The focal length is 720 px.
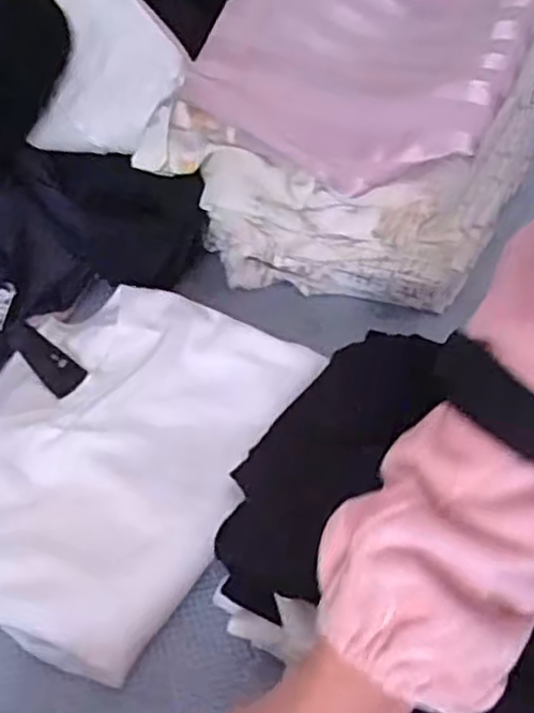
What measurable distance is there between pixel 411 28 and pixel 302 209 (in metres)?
0.18

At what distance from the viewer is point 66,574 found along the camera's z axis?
438 mm

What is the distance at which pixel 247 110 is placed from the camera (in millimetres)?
508

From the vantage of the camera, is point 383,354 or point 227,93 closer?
point 383,354

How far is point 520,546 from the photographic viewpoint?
0.26 m

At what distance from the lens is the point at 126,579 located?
17.09 inches

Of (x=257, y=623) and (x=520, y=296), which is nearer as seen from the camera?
(x=520, y=296)

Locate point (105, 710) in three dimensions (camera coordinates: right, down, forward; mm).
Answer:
(-90, 196, 418)

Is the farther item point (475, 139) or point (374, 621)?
point (475, 139)

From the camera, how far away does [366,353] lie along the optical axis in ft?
1.54

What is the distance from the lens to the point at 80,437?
1.663ft

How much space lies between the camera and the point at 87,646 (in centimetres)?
41.5

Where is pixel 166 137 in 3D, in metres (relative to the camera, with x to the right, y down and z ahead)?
(-0.080, -0.174, 0.565)

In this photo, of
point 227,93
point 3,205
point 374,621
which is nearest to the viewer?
point 374,621

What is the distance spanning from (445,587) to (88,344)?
37.6cm

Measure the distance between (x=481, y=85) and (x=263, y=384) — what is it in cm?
25.7

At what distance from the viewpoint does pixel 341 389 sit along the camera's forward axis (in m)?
0.47

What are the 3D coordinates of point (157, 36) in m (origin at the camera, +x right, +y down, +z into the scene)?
(-0.093, -0.272, 0.600)

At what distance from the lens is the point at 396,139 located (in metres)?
0.47

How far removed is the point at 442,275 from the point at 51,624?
358 millimetres

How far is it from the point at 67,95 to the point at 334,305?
298 mm

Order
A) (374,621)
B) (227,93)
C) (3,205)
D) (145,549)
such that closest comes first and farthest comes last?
(374,621)
(145,549)
(227,93)
(3,205)

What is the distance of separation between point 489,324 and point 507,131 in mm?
388
